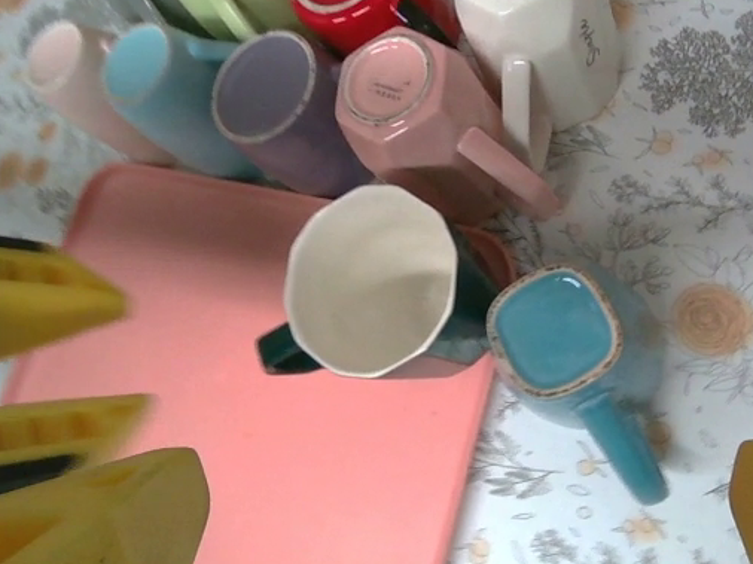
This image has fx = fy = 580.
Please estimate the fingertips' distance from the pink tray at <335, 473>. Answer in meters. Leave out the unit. 0.288
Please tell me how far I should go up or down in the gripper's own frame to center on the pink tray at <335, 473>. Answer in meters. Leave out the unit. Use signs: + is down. 0.200
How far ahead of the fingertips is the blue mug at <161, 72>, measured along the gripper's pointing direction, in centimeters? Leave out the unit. 28.9
